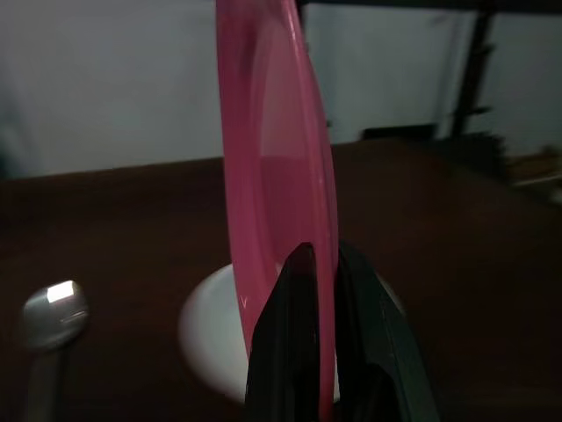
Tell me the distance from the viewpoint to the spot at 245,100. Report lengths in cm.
roughly 18.8 centimetres

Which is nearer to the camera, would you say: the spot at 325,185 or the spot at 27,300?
the spot at 325,185

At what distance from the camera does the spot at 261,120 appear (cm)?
roughly 17.6 centimetres

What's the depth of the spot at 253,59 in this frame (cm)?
roughly 16.8 centimetres

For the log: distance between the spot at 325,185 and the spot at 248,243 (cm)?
roughly 13.7 centimetres

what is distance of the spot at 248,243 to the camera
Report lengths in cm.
roughly 20.8 centimetres

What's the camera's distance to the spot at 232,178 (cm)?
roughly 21.7 centimetres

